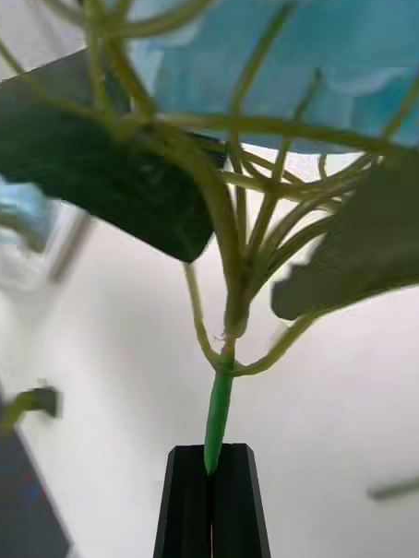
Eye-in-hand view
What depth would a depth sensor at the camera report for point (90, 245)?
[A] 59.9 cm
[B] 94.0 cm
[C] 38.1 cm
[A] 59.9 cm
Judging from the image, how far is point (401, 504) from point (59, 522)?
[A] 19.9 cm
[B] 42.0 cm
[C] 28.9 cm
[B] 42.0 cm
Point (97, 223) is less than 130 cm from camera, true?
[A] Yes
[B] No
[A] Yes
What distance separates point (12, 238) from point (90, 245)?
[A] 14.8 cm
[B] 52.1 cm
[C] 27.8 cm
[C] 27.8 cm
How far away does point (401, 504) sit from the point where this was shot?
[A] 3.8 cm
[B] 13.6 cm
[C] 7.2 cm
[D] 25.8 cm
[D] 25.8 cm
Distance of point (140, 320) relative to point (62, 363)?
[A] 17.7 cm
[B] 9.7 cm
[A] 17.7 cm
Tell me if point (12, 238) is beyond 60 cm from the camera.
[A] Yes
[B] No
[A] Yes
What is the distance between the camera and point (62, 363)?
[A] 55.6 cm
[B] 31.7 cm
[A] 55.6 cm
